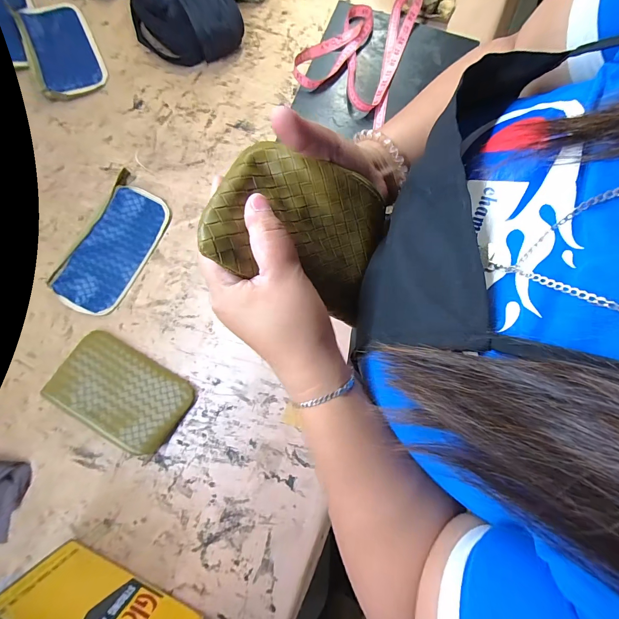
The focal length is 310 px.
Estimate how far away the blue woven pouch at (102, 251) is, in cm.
53.3
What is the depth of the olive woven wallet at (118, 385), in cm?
48.0
